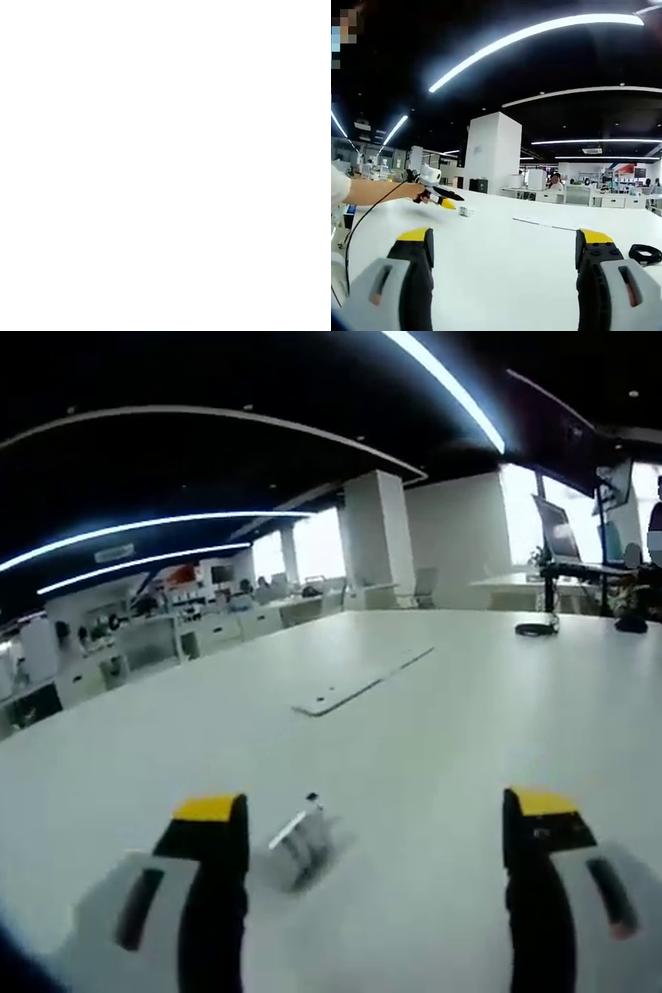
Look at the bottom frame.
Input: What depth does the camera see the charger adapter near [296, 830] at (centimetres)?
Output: The depth is 14 cm.
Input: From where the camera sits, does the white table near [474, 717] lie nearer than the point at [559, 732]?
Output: no
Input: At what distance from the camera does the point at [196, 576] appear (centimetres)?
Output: Close to 594 cm.
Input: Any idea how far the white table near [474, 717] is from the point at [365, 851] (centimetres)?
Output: Straight line: 18 cm.
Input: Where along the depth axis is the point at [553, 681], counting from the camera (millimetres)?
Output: Close to 290 mm.
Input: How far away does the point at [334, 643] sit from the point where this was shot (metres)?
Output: About 0.69 m from the camera.
